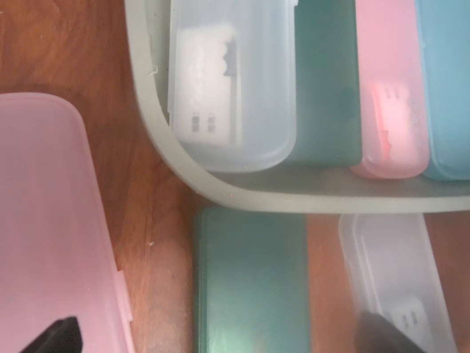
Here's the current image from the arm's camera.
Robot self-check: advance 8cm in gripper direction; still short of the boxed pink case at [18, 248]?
no
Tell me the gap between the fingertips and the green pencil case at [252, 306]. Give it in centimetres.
around 8.7cm
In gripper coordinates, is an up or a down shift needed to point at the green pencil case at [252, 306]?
down
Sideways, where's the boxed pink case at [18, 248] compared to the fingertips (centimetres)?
9.6cm to the left
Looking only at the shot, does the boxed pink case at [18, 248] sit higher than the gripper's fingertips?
yes
